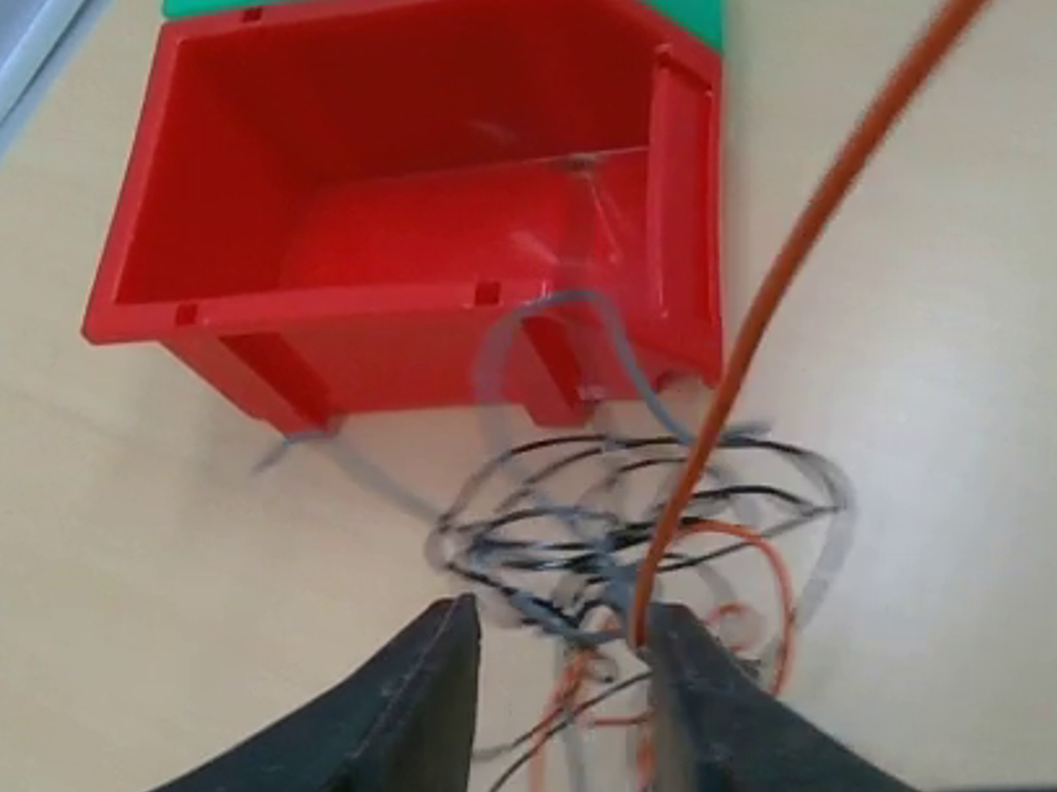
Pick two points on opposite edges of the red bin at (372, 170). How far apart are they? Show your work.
Physical size: about 18.6 cm
Opposite edges: (109, 232), (717, 159)
Size in pixels = sqrt((717 - 109)^2 + (232 - 159)^2) = 612 px
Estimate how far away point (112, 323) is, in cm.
28.8
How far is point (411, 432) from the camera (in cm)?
34.5
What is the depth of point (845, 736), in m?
0.280
